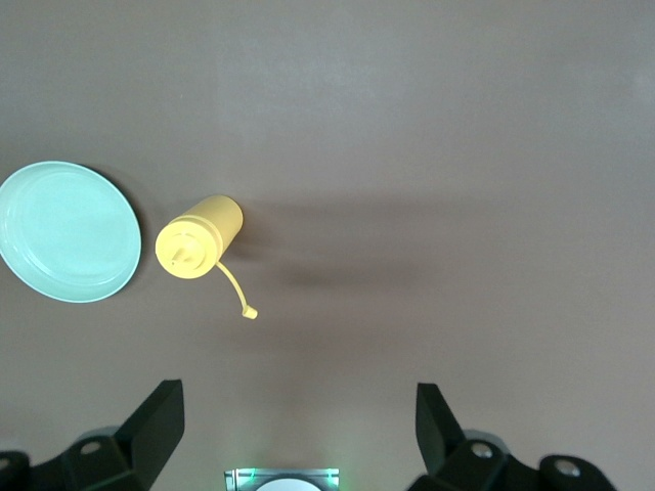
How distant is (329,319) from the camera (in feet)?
1.977

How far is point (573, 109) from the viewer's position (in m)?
0.521

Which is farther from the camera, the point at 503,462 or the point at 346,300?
the point at 346,300

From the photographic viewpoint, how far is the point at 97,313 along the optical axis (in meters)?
0.596

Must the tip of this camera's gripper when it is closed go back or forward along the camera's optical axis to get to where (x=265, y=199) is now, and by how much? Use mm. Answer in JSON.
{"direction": "forward", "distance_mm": 386}

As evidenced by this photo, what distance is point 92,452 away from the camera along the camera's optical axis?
10.4 centimetres

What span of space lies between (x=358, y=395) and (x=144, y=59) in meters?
0.573

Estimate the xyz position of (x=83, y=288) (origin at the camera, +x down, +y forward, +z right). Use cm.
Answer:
(6.0, 57.0, -35.8)

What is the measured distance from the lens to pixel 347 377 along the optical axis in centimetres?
63.3

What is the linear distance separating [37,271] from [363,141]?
1.632 ft

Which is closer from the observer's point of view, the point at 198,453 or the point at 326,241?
the point at 326,241

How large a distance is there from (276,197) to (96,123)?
0.838 feet

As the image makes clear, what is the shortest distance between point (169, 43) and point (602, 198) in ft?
2.031

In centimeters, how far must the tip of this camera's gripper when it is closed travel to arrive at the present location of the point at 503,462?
8.4

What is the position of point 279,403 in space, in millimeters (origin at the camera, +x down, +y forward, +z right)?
(255, 644, -82)

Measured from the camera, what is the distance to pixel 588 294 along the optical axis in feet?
1.956

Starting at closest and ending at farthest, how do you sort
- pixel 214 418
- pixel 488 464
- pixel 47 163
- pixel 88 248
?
pixel 488 464 < pixel 47 163 < pixel 88 248 < pixel 214 418

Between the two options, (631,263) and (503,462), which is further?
(631,263)

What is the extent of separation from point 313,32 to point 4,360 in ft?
2.213

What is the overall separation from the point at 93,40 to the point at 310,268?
404mm

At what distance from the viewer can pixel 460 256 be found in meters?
0.576

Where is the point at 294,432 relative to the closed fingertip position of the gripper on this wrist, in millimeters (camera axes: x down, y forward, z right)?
(250, 497, -49)

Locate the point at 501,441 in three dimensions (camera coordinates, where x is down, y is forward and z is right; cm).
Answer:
(33.2, 67.1, 29.4)

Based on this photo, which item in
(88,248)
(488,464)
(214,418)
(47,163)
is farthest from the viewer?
(214,418)

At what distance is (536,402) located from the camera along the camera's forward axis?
0.650 meters

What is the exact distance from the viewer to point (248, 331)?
23.91 inches

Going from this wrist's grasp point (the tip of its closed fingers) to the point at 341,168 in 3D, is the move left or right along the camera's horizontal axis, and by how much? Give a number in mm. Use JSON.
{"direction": "right", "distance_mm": 26}
